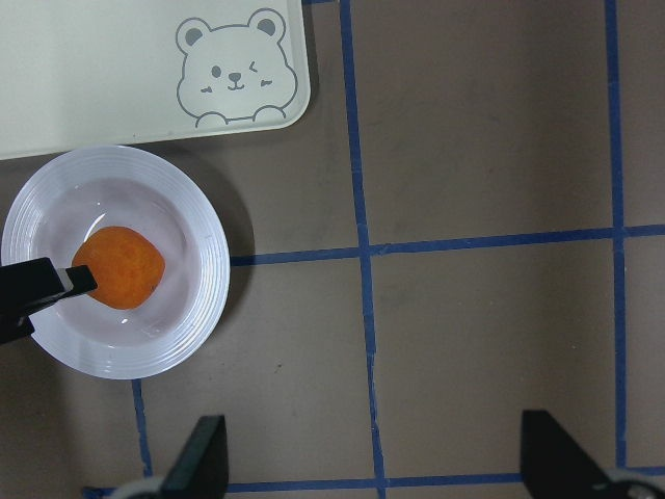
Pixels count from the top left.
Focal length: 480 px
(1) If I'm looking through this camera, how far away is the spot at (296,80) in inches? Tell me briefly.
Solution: Estimated at 17.8 inches.
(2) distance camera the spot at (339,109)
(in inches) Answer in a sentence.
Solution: I'd say 17.9 inches.
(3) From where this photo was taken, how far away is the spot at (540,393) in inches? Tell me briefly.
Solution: 18.6 inches.
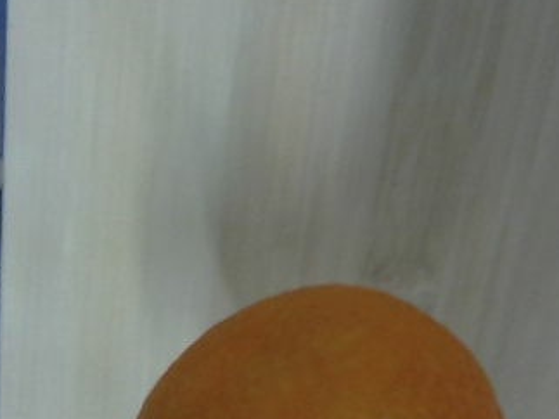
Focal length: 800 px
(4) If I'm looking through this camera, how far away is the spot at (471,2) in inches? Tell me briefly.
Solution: Estimated at 7.0 inches.
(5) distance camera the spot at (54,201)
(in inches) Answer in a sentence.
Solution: I'd say 7.6 inches.
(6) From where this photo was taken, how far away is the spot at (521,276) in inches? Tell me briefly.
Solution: 7.9 inches.
